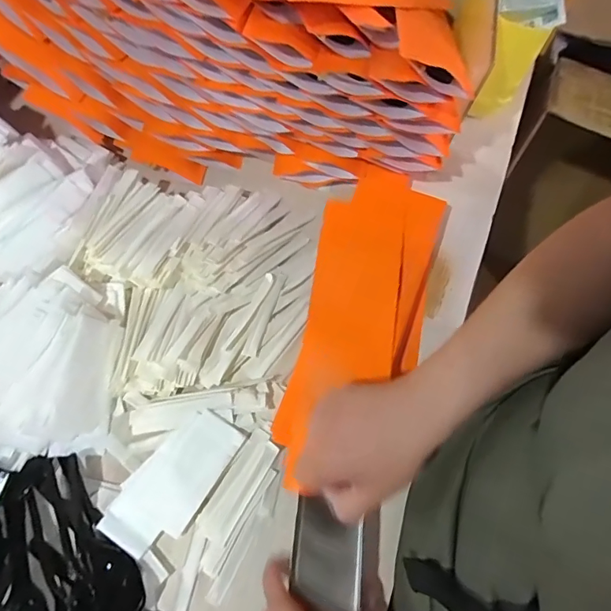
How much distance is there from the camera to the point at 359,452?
312 millimetres

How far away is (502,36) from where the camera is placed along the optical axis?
0.44 meters

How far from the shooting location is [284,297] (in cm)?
44.5

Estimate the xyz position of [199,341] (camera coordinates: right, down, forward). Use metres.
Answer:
(-0.098, 0.034, 0.416)

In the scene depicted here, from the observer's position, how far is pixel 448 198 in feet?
1.66

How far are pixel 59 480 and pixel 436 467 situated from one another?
31.9 centimetres

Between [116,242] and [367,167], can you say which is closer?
[116,242]

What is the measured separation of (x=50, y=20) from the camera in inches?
17.40

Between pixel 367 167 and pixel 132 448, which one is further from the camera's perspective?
pixel 367 167

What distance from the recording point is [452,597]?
29.1cm

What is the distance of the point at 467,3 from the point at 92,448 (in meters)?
0.62

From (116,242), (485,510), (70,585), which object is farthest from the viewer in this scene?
(116,242)

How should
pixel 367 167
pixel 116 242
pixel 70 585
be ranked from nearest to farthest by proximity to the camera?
1. pixel 70 585
2. pixel 116 242
3. pixel 367 167

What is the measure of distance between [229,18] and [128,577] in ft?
1.57

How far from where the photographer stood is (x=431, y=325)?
445 millimetres

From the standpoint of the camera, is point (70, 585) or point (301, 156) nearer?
point (70, 585)

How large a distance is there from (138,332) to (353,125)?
286 mm

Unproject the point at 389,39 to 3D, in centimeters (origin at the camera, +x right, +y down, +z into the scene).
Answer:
(8.0, -25.0, 42.9)

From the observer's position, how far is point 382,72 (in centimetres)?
43.6

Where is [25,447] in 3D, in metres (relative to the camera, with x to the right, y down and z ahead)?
(-0.230, 0.117, 0.367)

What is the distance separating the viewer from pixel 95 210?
1.445 ft

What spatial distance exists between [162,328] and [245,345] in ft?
0.25

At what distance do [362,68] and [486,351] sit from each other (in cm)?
29.2
